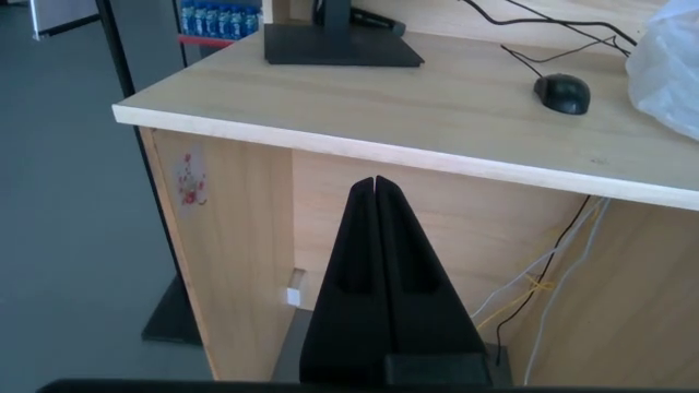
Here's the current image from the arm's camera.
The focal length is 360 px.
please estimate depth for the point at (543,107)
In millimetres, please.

442 mm

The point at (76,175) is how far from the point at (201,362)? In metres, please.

1.162 m

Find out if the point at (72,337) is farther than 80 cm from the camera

yep

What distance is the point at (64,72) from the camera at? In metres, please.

2.274 m

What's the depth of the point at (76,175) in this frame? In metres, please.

1.670 m

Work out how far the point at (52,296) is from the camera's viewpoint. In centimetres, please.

125.2 cm

